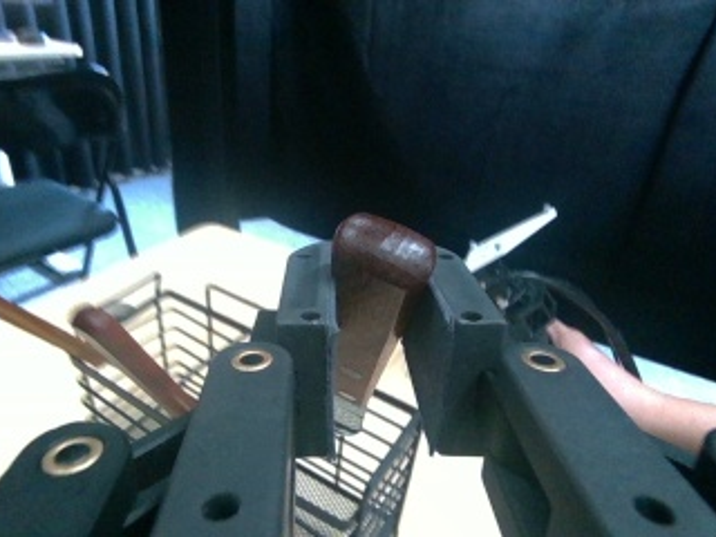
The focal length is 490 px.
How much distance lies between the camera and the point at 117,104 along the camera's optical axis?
3.337ft

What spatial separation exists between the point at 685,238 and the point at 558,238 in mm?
265

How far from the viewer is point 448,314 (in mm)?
80

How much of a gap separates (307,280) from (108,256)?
5.901ft

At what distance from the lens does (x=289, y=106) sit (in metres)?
1.543

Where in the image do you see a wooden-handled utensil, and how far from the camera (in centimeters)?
[372, 296], 9.4 centimeters

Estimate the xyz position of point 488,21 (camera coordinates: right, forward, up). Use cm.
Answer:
(31.2, 118.7, 59.4)

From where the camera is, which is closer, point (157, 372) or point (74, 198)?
point (157, 372)

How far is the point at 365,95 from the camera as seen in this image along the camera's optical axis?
1.400 meters

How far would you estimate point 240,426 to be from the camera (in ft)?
0.189

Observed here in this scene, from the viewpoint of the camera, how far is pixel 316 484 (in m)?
0.353

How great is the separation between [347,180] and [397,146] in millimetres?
201

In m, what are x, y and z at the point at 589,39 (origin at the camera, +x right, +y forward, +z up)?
(0.510, 1.106, 0.508)

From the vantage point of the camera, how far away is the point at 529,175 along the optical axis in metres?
1.260

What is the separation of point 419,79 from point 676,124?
23.63 inches

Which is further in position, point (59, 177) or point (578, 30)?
point (59, 177)

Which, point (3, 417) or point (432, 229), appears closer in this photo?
point (3, 417)

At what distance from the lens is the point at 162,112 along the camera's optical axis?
8.262ft
